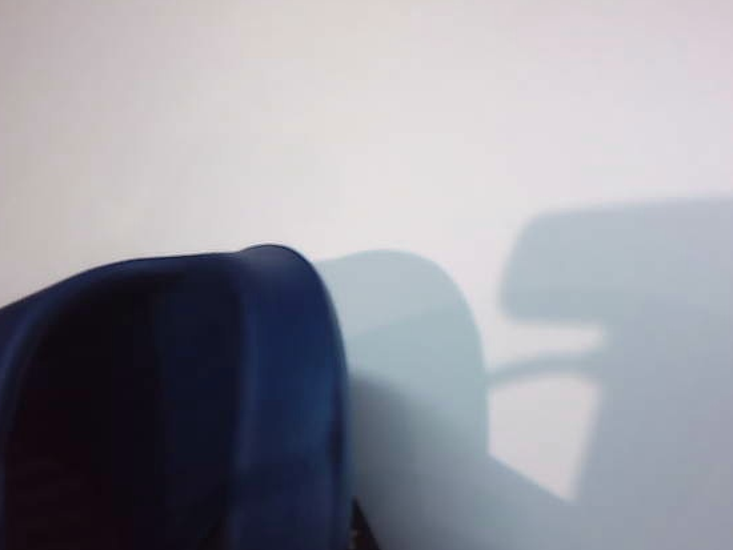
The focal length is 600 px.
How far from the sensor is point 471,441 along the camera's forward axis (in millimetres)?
137

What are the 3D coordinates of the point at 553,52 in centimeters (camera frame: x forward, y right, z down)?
(14.8, 4.5, -5.4)

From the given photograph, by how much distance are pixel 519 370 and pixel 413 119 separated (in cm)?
7.6

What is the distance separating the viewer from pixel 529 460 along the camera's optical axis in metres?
0.129

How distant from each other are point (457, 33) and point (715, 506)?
5.00 inches

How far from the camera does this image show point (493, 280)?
14.3 centimetres

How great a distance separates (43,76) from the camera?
1.057 feet

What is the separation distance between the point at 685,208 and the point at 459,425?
0.066 m

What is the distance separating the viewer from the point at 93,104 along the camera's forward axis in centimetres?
28.1

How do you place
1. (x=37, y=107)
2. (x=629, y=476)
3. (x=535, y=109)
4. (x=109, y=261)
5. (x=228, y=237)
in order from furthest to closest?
(x=37, y=107) → (x=109, y=261) → (x=228, y=237) → (x=535, y=109) → (x=629, y=476)

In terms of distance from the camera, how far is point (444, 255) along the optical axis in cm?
15.3

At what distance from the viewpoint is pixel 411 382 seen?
0.150 meters

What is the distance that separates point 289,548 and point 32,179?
0.927ft

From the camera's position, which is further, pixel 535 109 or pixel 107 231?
pixel 107 231

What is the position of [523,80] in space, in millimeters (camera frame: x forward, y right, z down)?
(152, 39, -48)

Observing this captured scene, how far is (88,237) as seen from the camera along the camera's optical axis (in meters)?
0.256

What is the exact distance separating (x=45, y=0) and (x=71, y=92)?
3.48 inches

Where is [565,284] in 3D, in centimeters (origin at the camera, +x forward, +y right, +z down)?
(13.3, 4.3, 0.2)

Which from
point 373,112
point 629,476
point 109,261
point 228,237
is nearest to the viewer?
point 629,476

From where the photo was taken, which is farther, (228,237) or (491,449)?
(228,237)

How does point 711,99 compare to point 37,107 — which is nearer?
point 711,99

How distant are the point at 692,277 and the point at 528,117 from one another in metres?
0.054

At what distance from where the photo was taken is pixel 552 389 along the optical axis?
0.425 feet
